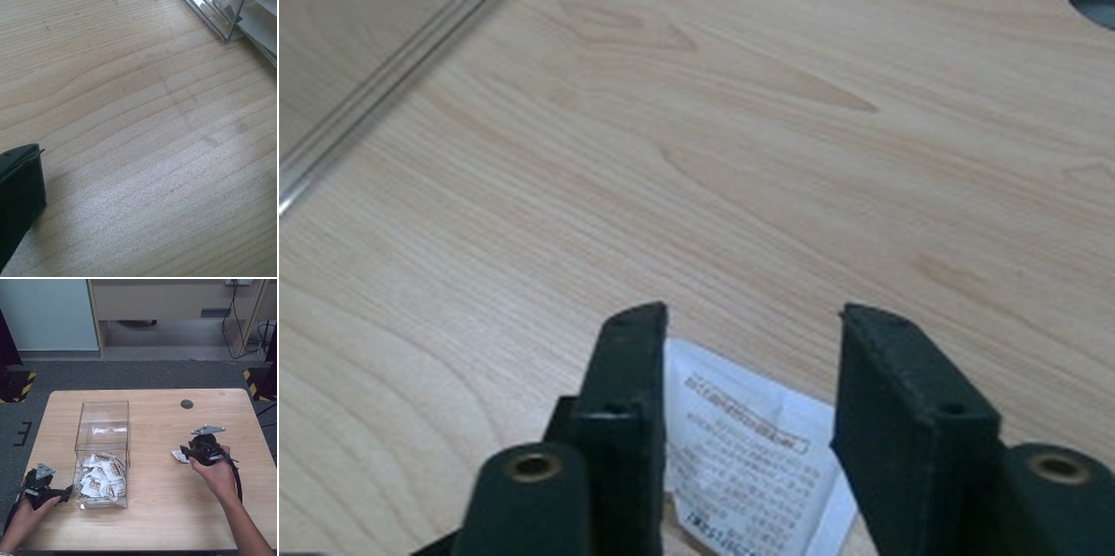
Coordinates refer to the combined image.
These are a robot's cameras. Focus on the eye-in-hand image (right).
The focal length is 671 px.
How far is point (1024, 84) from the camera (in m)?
0.23
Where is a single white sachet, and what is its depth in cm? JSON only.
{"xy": [753, 489], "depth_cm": 16.7}
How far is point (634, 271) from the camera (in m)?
0.20
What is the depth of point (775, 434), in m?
0.17
